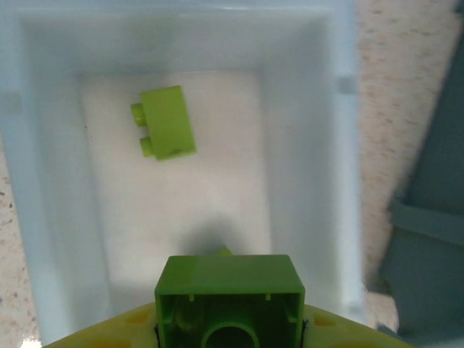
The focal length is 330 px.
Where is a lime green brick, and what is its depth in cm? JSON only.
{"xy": [230, 297], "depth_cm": 7.9}
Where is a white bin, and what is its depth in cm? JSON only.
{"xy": [28, 168], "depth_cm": 10.1}
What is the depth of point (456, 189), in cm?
18.4
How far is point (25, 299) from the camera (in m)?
0.18
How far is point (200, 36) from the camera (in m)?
0.13
